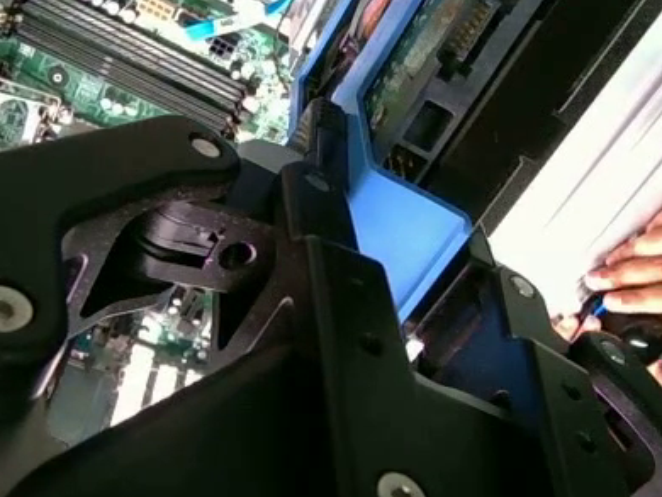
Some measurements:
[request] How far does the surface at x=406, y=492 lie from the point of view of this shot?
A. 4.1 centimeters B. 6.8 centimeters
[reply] B
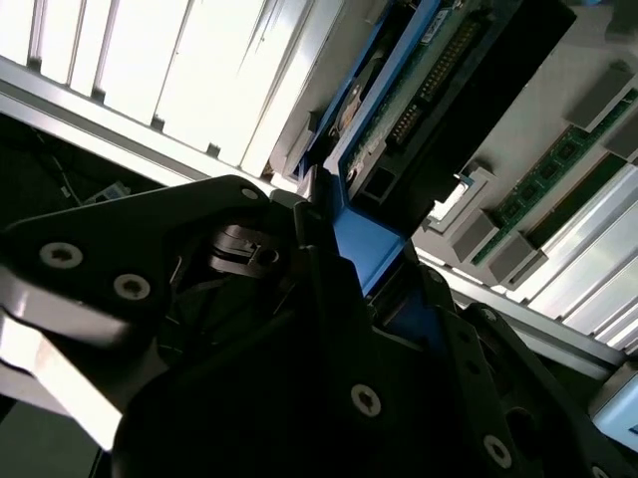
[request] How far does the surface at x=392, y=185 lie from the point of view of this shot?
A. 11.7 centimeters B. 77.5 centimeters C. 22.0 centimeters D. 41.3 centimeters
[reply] A
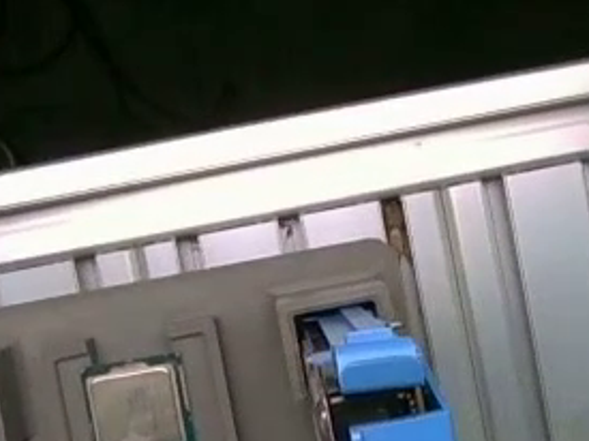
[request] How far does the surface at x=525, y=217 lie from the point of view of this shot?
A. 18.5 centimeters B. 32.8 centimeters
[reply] B
